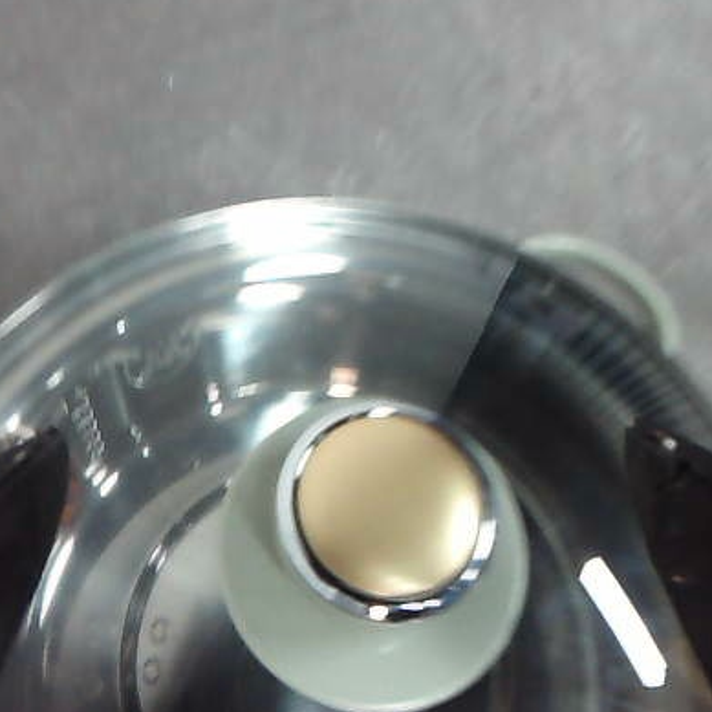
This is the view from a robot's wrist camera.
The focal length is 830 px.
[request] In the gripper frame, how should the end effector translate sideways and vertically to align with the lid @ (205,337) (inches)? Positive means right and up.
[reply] -1.9, -1.6
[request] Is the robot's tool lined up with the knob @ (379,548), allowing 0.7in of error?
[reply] No
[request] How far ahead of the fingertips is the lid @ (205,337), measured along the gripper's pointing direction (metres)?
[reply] 0.137
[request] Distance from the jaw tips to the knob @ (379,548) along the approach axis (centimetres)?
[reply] 2.5
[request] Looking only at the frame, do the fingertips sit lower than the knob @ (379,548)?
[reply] No
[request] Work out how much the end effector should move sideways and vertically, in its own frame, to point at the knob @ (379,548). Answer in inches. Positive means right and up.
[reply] 0.3, -1.5
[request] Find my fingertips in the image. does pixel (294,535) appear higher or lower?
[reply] Lower
